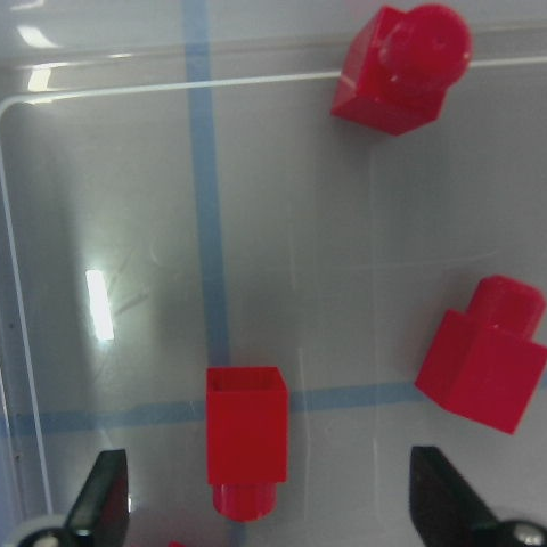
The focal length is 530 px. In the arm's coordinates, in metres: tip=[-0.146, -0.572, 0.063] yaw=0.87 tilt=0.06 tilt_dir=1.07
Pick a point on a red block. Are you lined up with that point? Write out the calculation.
Red block: at (484, 365)
Spot straight below the gripper: (254, 419)
Offset right in the picture: about 0.087 m
Offset up in the picture: about 0.017 m
Picture right, in the arm's axes = (cos(yaw), sin(yaw)) = (cos(0.87), sin(0.87)) = (0.645, 0.764)
Picture up, in the arm's axes = (-sin(yaw), cos(yaw)) = (-0.764, 0.645)
Move = offset right * picture right + offset up * picture up = 0.087 * (0.645, 0.764) + 0.017 * (-0.764, 0.645) = (0.043, 0.077) m
New position = tip + move = (-0.146, -0.572) + (0.043, 0.077) = (-0.103, -0.495) m
Distance to move = sqrt(0.043^2 + 0.077^2) = 0.088 m
Lined up (within 0.02 m)? 0.088 >= 0.02, so no
